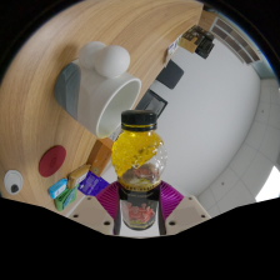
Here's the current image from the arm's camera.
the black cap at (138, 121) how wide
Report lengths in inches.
Side to side, the width of the black cap at (138, 121) is about 0.7 inches.

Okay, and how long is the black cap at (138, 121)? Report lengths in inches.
Based on the photo, the length of the black cap at (138, 121) is estimated at 1.3 inches.

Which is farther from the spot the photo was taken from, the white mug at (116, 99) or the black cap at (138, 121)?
For the white mug at (116, 99) versus the black cap at (138, 121), the deeper object is the white mug.

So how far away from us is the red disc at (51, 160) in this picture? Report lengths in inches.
The distance between the lens and the red disc at (51, 160) is 6.7 inches.

